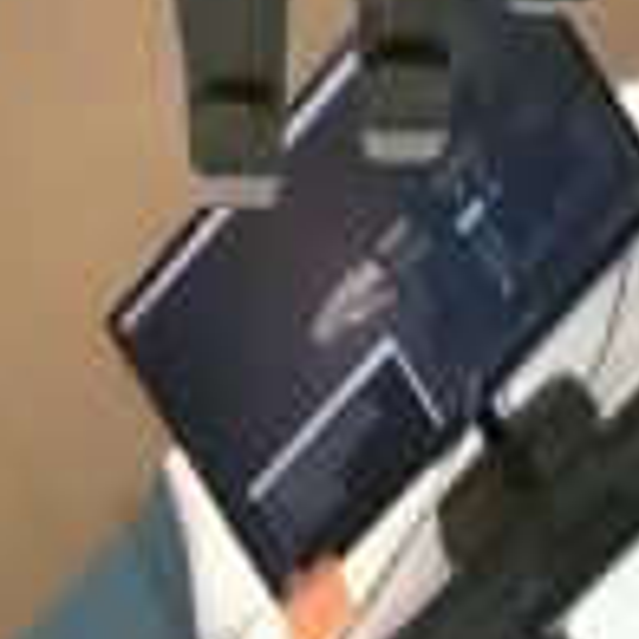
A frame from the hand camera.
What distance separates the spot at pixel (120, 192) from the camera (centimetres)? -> Roughly 257.3 cm.
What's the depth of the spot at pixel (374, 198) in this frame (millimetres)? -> It's roughly 953 mm from the lens.
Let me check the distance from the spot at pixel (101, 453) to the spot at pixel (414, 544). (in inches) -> roughly 68.3 in
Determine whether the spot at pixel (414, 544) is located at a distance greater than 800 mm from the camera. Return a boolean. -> True
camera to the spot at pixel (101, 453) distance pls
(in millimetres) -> Around 2619 mm.
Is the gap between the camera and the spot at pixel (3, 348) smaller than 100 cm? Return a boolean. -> False
